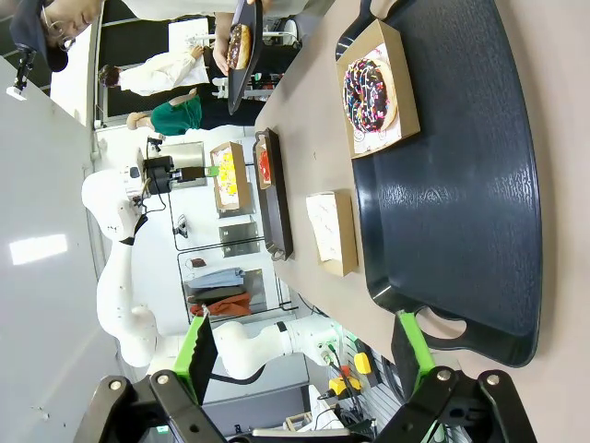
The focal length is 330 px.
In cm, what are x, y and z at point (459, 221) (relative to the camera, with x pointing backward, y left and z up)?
(-30.5, -15.8, 0.8)

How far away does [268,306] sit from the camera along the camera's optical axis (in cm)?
444.1

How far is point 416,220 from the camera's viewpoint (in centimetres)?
37.4

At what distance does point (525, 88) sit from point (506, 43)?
3.9cm

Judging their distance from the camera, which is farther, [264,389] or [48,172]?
[264,389]

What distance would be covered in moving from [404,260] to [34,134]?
10.448ft

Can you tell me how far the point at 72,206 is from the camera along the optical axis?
302.2 centimetres

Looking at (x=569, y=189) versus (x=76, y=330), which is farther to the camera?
(x=76, y=330)

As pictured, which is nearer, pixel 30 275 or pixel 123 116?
pixel 30 275

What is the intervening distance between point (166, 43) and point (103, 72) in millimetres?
1880

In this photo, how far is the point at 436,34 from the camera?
10.91 inches

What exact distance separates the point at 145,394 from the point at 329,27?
0.57 metres

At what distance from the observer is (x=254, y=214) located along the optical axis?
14.532 ft

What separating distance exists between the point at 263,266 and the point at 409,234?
412.1 cm

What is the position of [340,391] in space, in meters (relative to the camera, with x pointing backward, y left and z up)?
(-0.958, -0.128, -0.508)

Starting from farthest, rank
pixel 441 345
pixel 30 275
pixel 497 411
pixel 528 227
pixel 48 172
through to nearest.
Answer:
pixel 48 172 → pixel 30 275 → pixel 441 345 → pixel 528 227 → pixel 497 411

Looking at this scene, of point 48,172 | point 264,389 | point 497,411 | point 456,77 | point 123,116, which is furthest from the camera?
point 264,389

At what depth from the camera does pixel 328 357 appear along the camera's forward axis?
105.1 centimetres

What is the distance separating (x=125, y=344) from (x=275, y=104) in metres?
0.83

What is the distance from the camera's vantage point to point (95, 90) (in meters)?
3.62

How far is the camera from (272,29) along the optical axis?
10.097 feet

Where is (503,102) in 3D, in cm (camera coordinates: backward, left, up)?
(-22.6, -16.8, 10.3)

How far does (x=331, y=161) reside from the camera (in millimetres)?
590
